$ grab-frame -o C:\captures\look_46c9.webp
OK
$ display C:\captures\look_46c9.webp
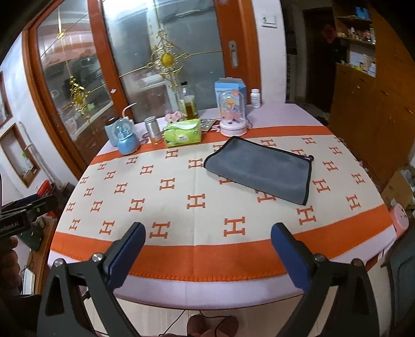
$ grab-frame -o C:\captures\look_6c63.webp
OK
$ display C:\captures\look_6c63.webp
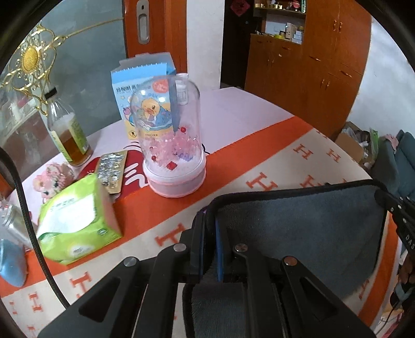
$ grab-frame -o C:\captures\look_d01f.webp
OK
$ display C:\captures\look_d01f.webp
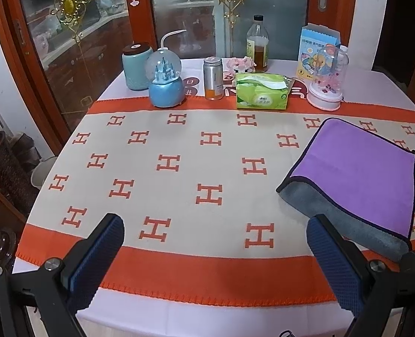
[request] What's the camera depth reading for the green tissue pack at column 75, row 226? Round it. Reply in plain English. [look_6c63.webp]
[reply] The camera is 0.14 m from the green tissue pack at column 75, row 226.
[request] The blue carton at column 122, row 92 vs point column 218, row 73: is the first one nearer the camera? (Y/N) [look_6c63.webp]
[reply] Y
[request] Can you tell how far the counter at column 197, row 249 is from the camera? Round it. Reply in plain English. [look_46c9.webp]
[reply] 0.31 m.
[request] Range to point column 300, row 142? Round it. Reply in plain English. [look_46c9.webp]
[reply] Roughly 0.51 m from the viewpoint.
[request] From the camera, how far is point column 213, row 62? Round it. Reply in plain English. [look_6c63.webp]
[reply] Estimated at 0.50 m.
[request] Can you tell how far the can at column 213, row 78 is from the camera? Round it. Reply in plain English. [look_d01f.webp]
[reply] The can at column 213, row 78 sits about 0.57 m away.
